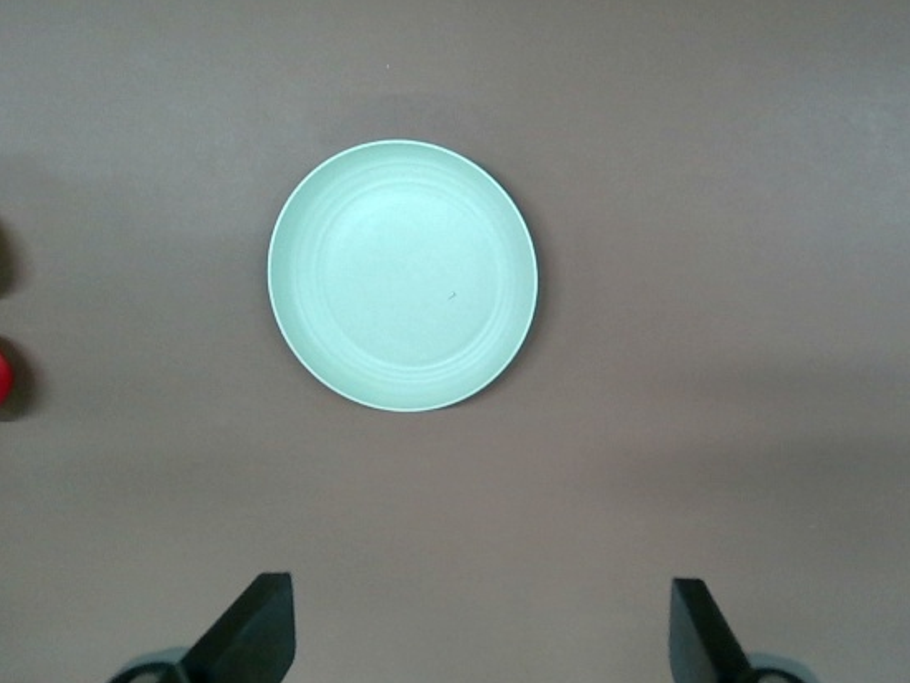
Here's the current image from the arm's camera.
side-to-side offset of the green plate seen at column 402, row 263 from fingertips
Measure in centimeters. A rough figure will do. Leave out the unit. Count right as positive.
-9
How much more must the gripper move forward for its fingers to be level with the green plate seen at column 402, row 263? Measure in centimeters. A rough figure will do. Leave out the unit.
40
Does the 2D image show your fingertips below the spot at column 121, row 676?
no
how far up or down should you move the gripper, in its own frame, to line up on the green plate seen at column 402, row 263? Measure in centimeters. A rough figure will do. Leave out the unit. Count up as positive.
10
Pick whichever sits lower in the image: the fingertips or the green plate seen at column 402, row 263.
the fingertips
